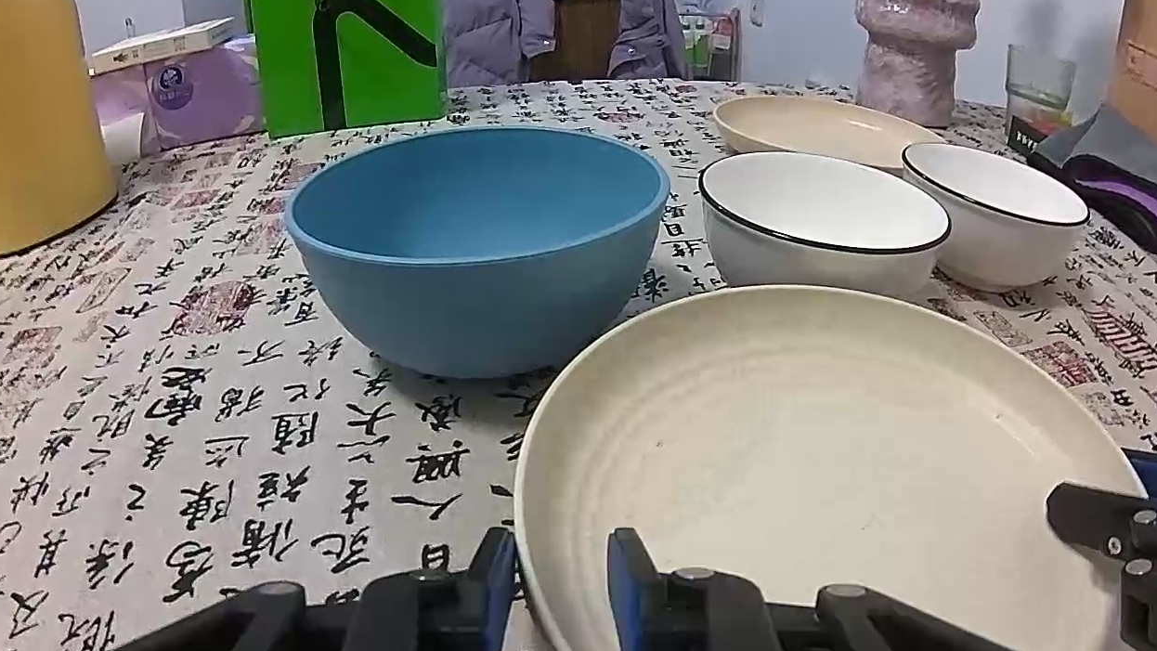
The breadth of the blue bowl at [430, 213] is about 122 mm.
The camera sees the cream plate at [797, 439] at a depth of 221 mm.
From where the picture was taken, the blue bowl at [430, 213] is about 328 mm away.
